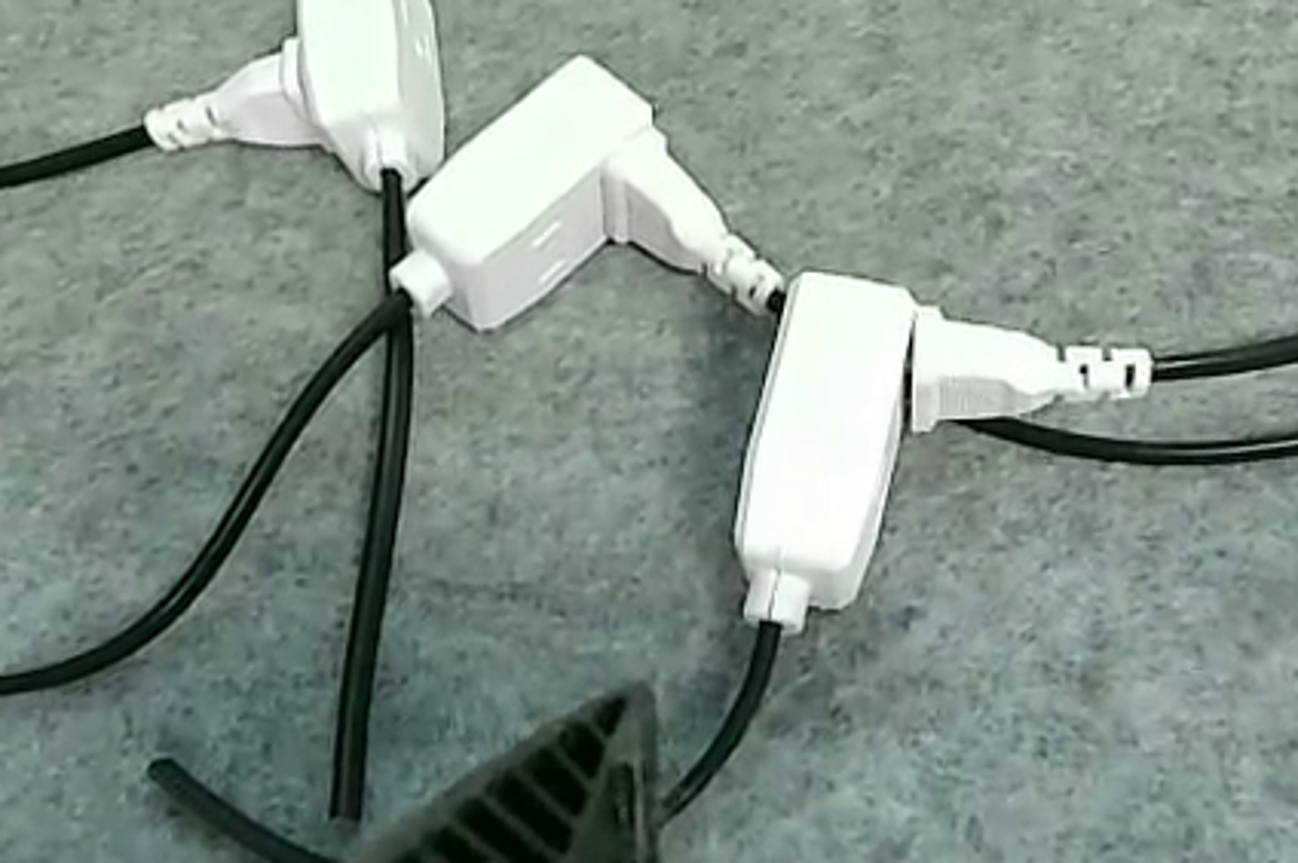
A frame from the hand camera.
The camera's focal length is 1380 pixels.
Question: If I drag the white connector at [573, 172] straight toward the white plug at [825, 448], which way does it move in the image, right or left?
a: left
b: right
Answer: b

Question: To slide the white connector away from the white plug, which way do I push it, right or left, from the camera's view?
a: right
b: left
Answer: b

